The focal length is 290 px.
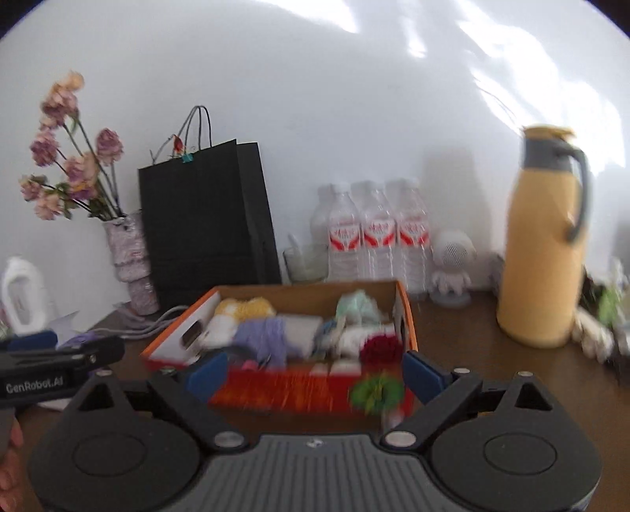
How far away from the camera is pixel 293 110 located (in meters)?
0.490

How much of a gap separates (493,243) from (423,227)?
17.8 centimetres

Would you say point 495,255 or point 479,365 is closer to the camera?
point 479,365

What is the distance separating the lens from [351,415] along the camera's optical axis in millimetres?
292

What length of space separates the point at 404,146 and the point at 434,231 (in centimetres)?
17.2

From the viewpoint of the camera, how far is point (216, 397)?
0.315 meters

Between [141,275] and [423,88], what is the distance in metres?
0.700

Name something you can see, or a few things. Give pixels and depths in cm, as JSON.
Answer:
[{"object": "green leaf", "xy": [376, 392], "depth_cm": 27.2}, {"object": "white figurine", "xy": [453, 268], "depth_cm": 48.9}]

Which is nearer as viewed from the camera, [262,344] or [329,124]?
[262,344]

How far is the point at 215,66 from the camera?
0.469 m

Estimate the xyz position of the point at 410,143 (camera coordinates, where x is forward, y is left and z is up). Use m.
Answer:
(0.479, -0.174, 0.261)

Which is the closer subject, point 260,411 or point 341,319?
point 260,411

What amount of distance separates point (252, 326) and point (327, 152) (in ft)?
1.131

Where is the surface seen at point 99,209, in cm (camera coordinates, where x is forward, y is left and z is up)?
(50.9, 48.6, 16.8)

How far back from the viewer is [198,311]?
1.489 feet

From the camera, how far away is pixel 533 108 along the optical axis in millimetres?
391

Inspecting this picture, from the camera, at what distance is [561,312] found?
0.314m

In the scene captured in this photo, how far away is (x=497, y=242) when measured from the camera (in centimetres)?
51.6
